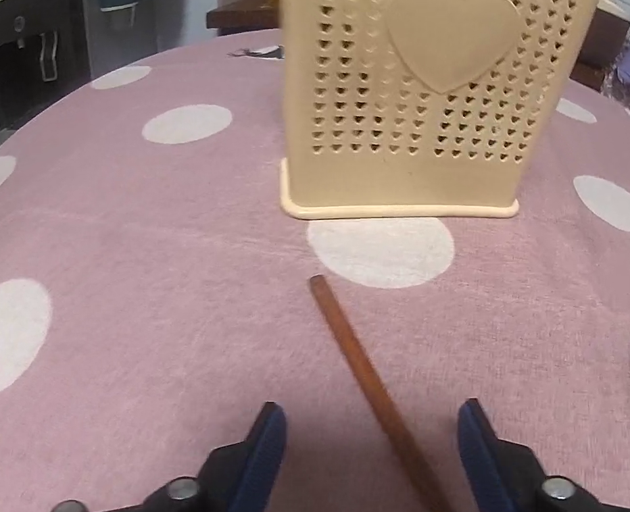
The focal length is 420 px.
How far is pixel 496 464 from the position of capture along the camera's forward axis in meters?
0.08

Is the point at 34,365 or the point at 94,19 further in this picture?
the point at 94,19

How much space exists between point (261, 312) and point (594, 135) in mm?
368

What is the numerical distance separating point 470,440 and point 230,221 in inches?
6.08

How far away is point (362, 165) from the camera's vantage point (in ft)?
0.63

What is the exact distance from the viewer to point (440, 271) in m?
0.18

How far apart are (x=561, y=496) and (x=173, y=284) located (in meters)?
0.16

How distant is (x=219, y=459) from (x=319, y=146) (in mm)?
141

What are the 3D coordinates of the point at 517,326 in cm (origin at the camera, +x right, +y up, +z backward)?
(8.5, -2.9, -15.9)

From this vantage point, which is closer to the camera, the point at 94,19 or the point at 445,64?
the point at 445,64

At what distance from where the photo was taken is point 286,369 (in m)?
0.14

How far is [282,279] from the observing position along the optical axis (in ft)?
0.58

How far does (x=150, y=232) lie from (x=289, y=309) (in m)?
0.09

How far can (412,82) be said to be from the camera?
161 mm

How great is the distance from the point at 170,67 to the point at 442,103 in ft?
1.19

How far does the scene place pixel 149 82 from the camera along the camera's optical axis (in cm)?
37.9

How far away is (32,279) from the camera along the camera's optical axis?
0.18 m

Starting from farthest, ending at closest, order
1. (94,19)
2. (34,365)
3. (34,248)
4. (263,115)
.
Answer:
(94,19) → (263,115) → (34,248) → (34,365)

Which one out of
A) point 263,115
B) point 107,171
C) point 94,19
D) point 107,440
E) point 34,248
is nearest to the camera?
point 107,440

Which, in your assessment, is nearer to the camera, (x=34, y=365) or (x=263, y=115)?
(x=34, y=365)

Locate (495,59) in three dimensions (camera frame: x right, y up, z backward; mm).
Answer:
(73, 86, -151)

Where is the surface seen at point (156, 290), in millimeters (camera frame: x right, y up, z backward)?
(-70, -14, -172)

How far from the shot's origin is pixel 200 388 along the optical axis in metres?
0.14
